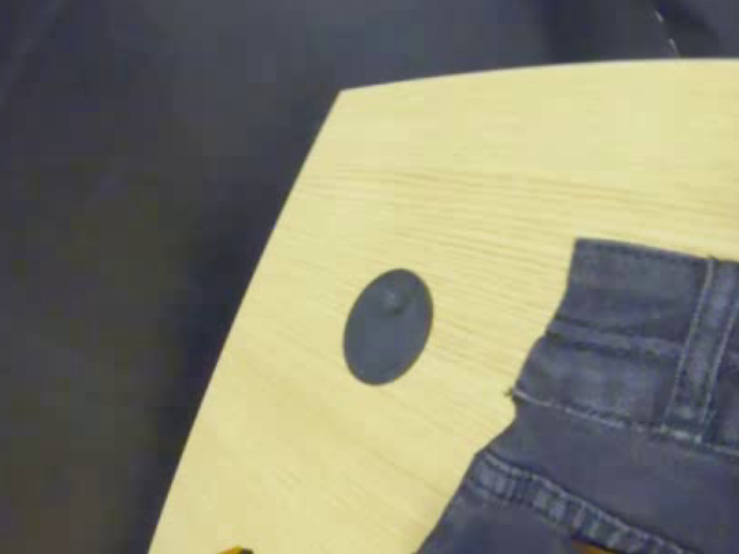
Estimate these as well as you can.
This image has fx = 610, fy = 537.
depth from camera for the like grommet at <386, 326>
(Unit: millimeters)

I'd estimate 272 millimeters.

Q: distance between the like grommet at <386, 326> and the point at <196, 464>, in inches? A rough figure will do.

Around 8 inches, point to point.

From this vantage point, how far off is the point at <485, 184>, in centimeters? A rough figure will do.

The camera is 26 centimeters from the point at <485, 184>.

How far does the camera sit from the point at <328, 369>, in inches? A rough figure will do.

Approximately 12 inches.

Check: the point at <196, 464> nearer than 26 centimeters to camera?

no

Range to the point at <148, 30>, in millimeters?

About 347 millimeters.

